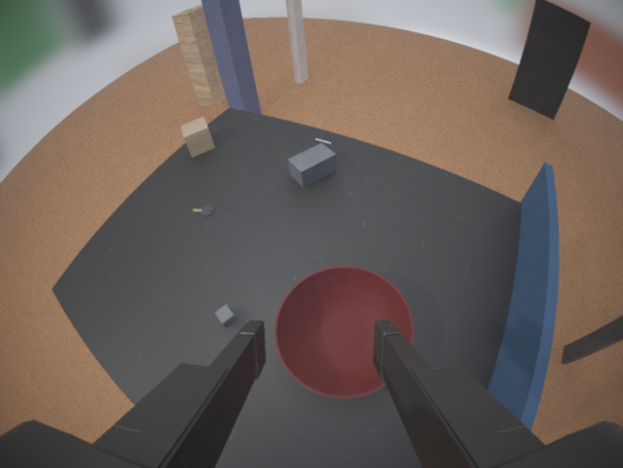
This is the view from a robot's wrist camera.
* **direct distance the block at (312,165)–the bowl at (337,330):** 30.1 cm
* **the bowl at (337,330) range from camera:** 38.9 cm
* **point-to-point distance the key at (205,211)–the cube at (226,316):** 23.5 cm
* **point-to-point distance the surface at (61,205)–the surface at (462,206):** 271.2 cm
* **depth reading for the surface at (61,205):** 175.5 cm
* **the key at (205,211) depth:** 53.6 cm
